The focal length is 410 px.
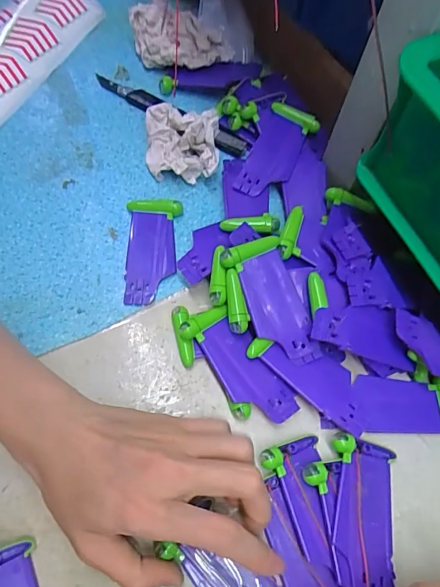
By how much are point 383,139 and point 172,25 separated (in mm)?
239

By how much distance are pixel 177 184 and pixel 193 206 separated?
0.078ft

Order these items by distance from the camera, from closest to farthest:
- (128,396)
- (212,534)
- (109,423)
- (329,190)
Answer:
(212,534) → (109,423) → (128,396) → (329,190)

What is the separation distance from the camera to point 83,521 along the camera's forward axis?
0.204m

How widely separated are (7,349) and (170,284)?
121mm

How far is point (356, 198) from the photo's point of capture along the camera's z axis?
1.085 ft

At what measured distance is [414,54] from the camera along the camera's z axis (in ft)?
0.723

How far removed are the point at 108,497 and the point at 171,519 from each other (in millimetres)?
36

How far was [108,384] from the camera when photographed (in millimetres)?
274

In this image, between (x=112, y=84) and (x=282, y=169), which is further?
(x=112, y=84)

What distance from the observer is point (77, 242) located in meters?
0.319

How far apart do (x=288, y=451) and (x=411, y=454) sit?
3.29 inches

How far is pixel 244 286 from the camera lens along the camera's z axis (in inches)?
11.02

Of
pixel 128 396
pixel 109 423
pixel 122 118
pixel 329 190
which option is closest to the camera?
pixel 109 423

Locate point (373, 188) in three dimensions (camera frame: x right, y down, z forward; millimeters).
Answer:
(99, -66, 274)

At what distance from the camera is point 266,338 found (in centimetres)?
27.4

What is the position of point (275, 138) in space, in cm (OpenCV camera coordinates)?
(4.6, -12.6, 34.9)

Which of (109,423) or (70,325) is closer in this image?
(109,423)

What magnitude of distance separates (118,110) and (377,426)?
1.122 ft

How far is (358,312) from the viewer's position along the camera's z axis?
273 millimetres

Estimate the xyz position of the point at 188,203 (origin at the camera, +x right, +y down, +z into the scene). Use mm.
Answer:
(-27, -73, 347)

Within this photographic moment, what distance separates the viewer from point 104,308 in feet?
0.980
